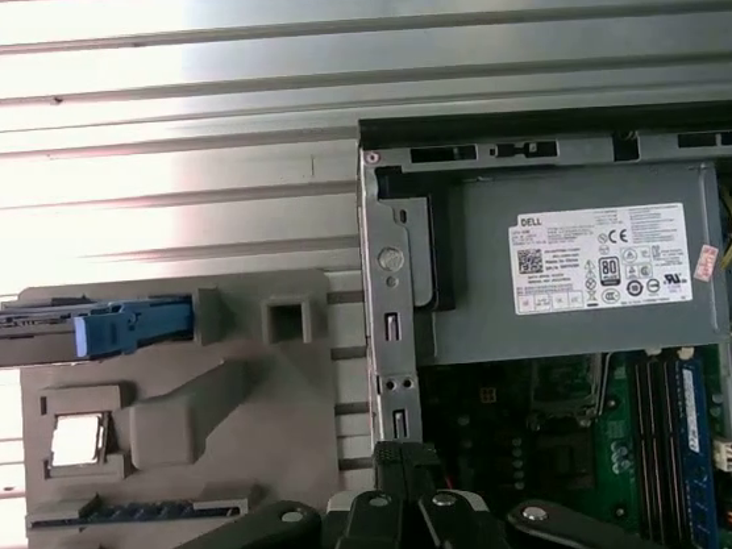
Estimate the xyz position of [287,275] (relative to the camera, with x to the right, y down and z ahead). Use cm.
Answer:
(-5.6, 0.1, 37.5)

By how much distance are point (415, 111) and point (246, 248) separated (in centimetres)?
16.0

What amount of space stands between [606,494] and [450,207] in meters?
0.268

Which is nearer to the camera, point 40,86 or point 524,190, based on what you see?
point 524,190

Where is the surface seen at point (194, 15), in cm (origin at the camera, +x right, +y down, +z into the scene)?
(-12.8, -19.3, 38.4)

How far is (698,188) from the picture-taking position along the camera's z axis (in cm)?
22.4

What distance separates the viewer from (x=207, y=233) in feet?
1.245

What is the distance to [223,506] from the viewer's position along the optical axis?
34.5 cm

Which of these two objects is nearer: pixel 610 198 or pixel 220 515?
pixel 610 198

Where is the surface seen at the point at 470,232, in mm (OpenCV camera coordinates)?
(44, -18, 222)

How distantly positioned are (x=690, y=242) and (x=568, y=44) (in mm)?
230

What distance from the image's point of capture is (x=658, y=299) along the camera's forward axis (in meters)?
0.223

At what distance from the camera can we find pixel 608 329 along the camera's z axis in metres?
0.222

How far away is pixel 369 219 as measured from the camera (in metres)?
0.208

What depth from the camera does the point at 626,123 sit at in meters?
0.213

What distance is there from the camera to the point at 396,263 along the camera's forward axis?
20.8cm

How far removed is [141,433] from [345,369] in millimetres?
170

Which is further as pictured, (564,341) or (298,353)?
(298,353)

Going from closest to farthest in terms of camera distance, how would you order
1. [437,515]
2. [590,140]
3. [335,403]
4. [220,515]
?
[437,515]
[590,140]
[220,515]
[335,403]

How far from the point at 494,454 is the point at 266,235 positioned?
0.222 metres

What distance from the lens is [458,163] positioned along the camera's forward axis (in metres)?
0.213

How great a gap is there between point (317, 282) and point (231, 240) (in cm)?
7.1

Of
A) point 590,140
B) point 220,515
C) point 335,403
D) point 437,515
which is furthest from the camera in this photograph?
point 335,403
